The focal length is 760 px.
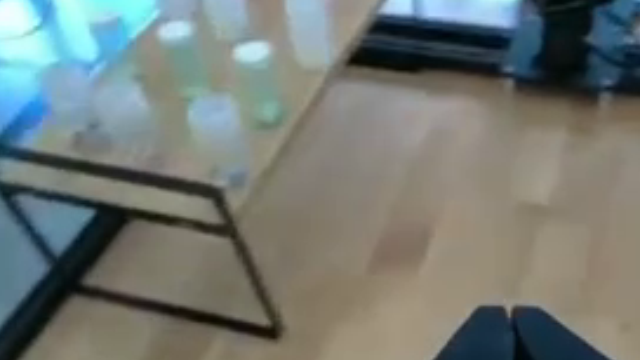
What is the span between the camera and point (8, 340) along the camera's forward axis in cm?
65.6

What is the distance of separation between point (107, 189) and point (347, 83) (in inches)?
15.41

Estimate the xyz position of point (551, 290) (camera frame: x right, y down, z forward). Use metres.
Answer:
(0.196, 0.093, 0.618)

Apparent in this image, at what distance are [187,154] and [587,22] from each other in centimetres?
43.8

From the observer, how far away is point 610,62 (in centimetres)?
78.5

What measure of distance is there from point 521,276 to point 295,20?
28.8 centimetres

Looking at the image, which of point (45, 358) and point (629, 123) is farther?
point (629, 123)

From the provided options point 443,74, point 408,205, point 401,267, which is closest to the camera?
point 401,267

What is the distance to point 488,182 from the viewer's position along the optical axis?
727mm

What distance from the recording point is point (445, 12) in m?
0.934

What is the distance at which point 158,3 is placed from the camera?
725mm

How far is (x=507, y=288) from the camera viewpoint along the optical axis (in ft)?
2.062

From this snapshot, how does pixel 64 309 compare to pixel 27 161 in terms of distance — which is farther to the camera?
pixel 64 309

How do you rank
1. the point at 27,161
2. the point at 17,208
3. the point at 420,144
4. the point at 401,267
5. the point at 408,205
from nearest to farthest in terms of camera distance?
1. the point at 27,161
2. the point at 17,208
3. the point at 401,267
4. the point at 408,205
5. the point at 420,144

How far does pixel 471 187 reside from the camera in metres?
0.725

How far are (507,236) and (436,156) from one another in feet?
0.425

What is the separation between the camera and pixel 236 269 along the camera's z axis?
0.696 m

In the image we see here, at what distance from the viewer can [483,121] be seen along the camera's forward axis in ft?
2.604

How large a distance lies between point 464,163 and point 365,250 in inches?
5.73

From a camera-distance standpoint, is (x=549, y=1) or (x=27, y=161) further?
(x=549, y=1)

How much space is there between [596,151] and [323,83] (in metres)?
0.292

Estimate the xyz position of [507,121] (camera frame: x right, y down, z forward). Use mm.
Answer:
(198, -62, 788)

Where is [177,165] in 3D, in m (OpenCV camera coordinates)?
(-0.102, -0.010, 0.582)
